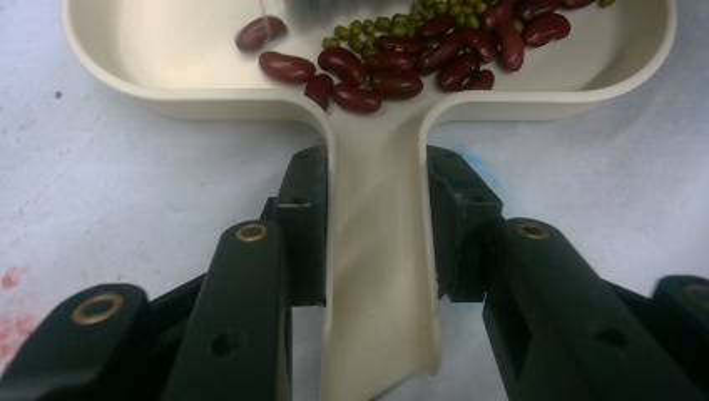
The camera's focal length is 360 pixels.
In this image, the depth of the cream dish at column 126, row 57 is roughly 0.11 metres.
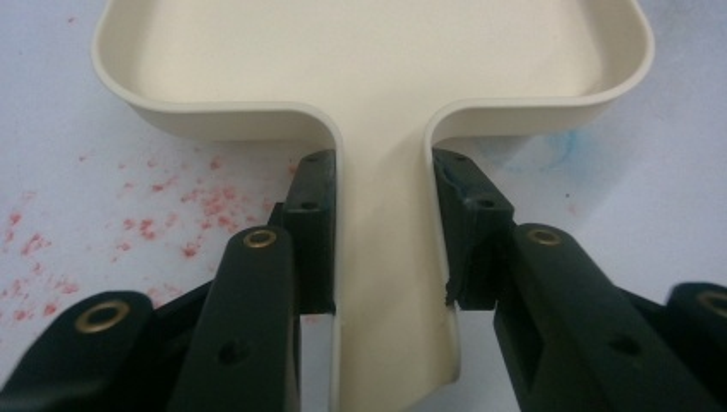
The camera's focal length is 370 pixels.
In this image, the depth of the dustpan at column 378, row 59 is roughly 0.13 metres.
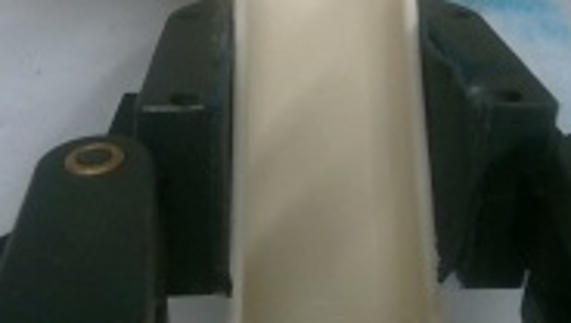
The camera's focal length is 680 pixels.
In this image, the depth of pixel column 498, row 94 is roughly 0.07 metres.
